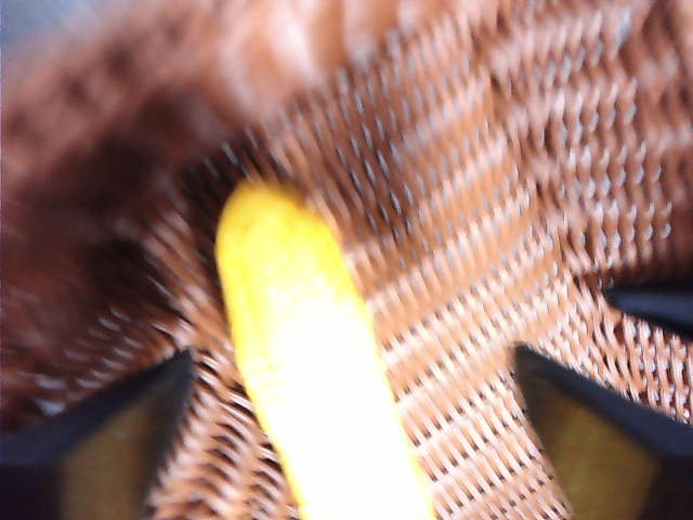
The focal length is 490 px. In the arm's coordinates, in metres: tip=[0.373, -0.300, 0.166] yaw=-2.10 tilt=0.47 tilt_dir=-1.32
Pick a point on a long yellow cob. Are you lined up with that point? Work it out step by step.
Long yellow cob: pixel (309, 362)
Spot straight below the gripper: (322, 339)
Offset right in the image ≈ -0.005 m
Offset up in the image ≈ -0.007 m
Image right, in the arm's axes = (cos(yaw), sin(yaw)) = (cos(-2.10), sin(-2.10)) = (-0.505, -0.863)
Image up, in the arm's axes = (-sin(yaw), cos(yaw)) = (0.863, -0.505)
Move = offset right * image right + offset up * image up = -0.005 * (-0.505, -0.863) + (-0.007) * (0.863, -0.505) = (-0.004, 0.008) m
New position = tip + move = (0.373, -0.300) + (-0.004, 0.008) = (0.369, -0.292) m
Length of the move = sqrt((-0.004)^2 + 0.008^2) = 0.009 m
Lined up (within 0.02 m)? 0.009 < 0.02, so yes
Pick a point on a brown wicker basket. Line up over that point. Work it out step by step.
Brown wicker basket: pixel (496, 161)
Spot straight below the gripper: (322, 339)
Offset right in the image ≈ 0.080 m
Offset up in the image ≈ 0.065 m
Image right, in the arm's axes = (cos(yaw), sin(yaw)) = (cos(-2.10), sin(-2.10)) = (-0.505, -0.863)
Image up, in the arm's axes = (-sin(yaw), cos(yaw)) = (0.863, -0.505)
Move = offset right * image right + offset up * image up = 0.080 * (-0.505, -0.863) + 0.065 * (0.863, -0.505) = (0.016, -0.102) m
New position = tip + move = (0.373, -0.300) + (0.016, -0.102) = (0.389, -0.402) m
Length of the move = sqrt(0.016^2 + (-0.102)^2) = 0.103 m
Already lined up (within 0.02 m)? 0.103 >= 0.02, so no
